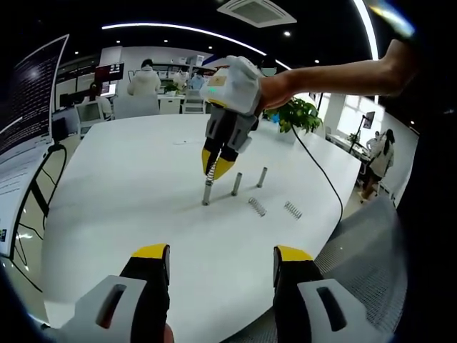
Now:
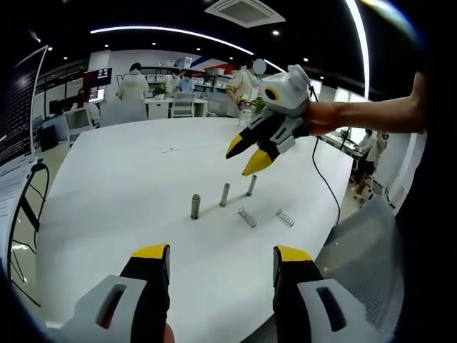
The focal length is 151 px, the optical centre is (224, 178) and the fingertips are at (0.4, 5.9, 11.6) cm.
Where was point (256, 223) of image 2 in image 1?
[266, 211]
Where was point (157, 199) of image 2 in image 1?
[168, 186]
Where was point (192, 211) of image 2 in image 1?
[204, 196]
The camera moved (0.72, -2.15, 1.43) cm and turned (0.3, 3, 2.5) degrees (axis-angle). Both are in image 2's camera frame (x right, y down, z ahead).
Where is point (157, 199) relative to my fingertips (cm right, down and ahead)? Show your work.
Match in image 1: (168, 186)
Lens distortion: small
With the camera's turn undone = (168, 186) rotated by (-0.3, -3, -2.5) degrees = (159, 190)
Parallax in y = 190 - 199 = -9 px, too small to triangulate
Depth by eye ≈ 32.5 cm
Right of the camera ≈ -15.7 cm
Down from the camera ≈ 4.8 cm
From the fingertips = (right, down, depth) - fingertips = (-15.7, 4.8, 32.5) - (0.4, 5.9, 11.6) = (-16.1, -1.1, 20.9) cm
Between the fingers? no
